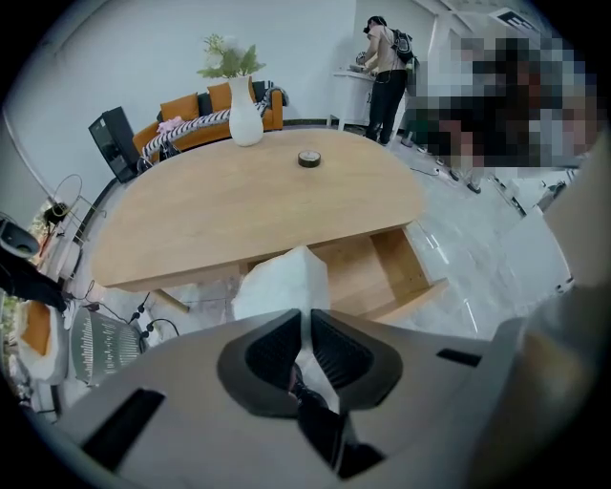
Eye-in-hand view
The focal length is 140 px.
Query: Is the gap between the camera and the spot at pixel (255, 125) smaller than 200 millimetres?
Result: No
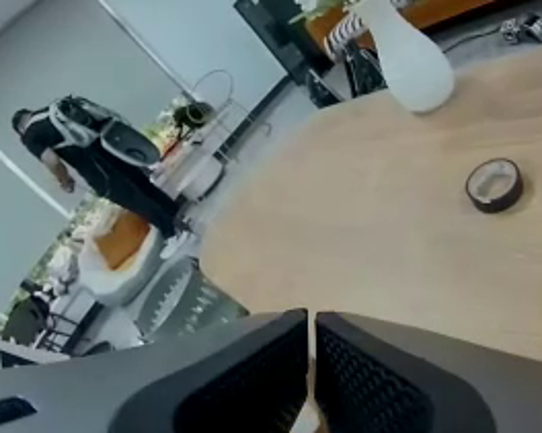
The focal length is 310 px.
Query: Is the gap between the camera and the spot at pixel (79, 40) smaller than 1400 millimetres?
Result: No
